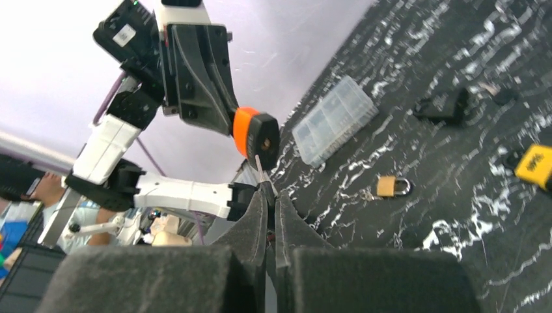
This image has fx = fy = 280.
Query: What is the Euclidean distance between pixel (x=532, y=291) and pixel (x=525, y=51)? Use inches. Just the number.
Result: 13.7
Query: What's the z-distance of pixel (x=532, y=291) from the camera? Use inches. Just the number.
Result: 12.3
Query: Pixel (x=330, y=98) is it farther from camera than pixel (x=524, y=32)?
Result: yep
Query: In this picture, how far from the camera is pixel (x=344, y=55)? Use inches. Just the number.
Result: 31.5
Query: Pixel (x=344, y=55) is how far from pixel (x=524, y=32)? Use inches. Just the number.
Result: 16.6
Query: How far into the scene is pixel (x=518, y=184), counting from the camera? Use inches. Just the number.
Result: 14.3
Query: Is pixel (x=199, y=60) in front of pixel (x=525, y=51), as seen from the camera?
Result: yep
